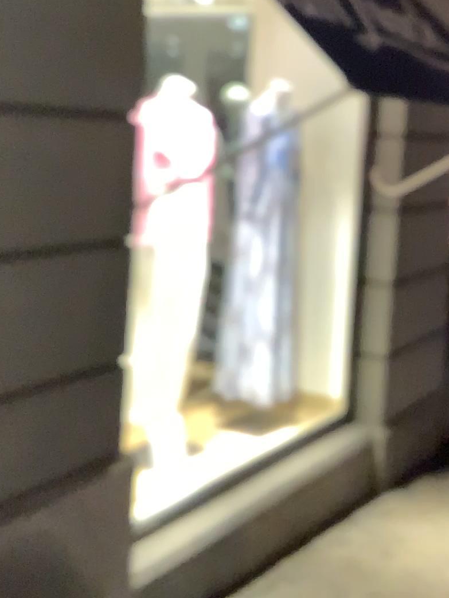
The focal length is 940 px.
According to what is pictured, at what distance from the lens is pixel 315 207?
4.88 metres

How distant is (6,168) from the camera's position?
2.58 metres

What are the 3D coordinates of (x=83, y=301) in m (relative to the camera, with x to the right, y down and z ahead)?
(-0.44, 0.01, 2.95)

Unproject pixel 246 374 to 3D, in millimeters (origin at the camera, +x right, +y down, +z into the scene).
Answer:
(117, 384, 4847)

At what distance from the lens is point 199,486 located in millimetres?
4036

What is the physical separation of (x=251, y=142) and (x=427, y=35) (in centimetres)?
101

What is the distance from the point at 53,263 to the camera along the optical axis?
2815 mm

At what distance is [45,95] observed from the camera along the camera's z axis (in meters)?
2.66

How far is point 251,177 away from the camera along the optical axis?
4.62 meters

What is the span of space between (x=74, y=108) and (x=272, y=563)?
2378 millimetres

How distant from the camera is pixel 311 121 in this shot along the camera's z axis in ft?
15.7

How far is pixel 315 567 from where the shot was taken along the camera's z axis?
4.22m

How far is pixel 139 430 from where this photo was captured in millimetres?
3861

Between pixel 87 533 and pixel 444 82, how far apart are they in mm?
2079

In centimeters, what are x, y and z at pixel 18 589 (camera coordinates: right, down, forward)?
(-59, 84, 285)
